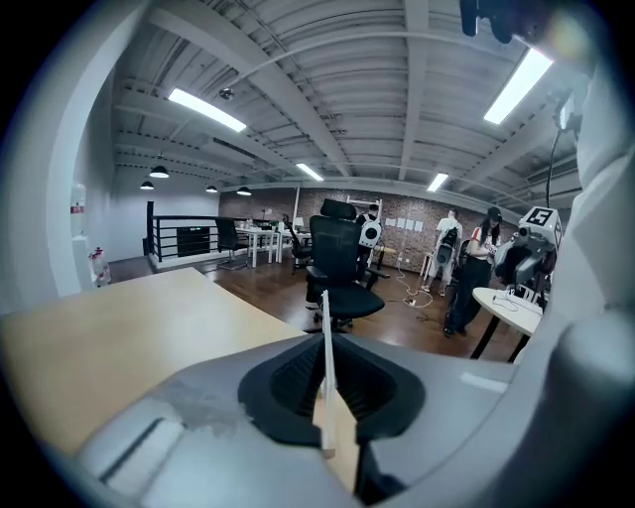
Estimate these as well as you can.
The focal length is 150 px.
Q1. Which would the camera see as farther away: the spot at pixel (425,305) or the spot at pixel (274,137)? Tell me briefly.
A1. The spot at pixel (274,137).

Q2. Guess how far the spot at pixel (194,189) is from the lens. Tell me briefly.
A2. It's roughly 13.4ft from the lens.

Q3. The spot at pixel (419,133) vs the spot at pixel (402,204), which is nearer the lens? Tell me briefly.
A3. The spot at pixel (419,133) sits closer.

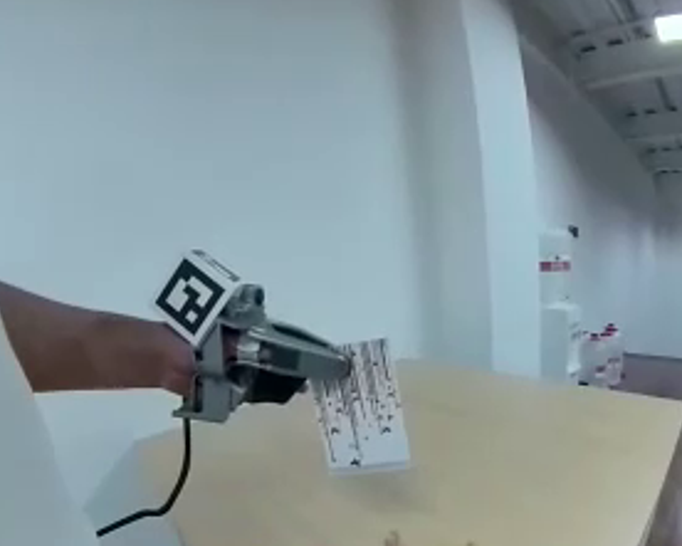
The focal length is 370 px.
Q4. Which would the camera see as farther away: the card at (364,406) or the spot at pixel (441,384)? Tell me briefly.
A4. The spot at pixel (441,384).

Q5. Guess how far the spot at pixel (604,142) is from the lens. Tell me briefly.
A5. It's roughly 10.8ft from the lens.

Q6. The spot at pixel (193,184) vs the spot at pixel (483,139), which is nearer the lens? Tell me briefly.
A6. The spot at pixel (193,184) sits closer.

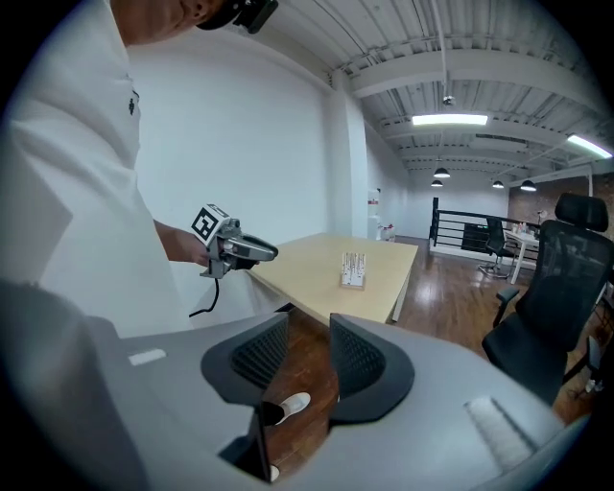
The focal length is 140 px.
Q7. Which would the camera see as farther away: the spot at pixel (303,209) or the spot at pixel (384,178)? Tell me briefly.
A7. The spot at pixel (384,178).

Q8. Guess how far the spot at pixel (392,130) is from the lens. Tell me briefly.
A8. It's roughly 8.0ft from the lens.

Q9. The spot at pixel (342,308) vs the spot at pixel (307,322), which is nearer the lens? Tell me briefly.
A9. The spot at pixel (342,308) sits closer.

